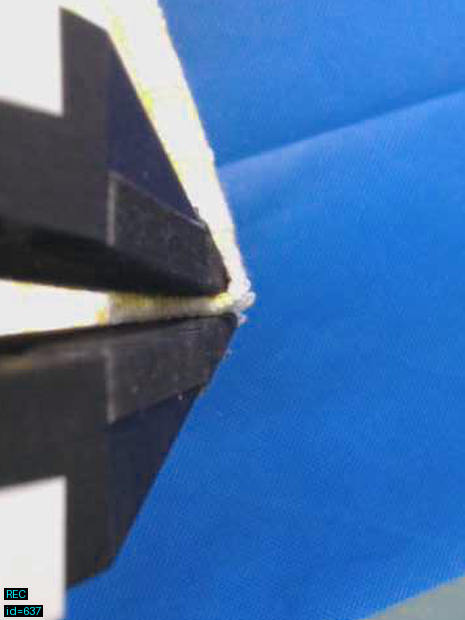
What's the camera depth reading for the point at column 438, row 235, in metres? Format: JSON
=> {"answer_m": 0.270}
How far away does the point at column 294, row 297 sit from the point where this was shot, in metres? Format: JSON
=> {"answer_m": 0.261}
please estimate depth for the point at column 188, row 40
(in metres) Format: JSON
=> {"answer_m": 0.250}
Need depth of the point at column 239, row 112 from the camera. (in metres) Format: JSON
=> {"answer_m": 0.254}
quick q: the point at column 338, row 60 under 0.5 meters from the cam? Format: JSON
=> {"answer": true}
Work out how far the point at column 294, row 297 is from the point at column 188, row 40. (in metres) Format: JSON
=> {"answer_m": 0.082}
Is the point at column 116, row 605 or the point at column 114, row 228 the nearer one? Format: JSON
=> {"answer": "point at column 114, row 228"}
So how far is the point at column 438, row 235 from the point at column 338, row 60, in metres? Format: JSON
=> {"answer_m": 0.063}
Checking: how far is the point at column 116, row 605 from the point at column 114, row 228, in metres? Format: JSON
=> {"answer_m": 0.195}
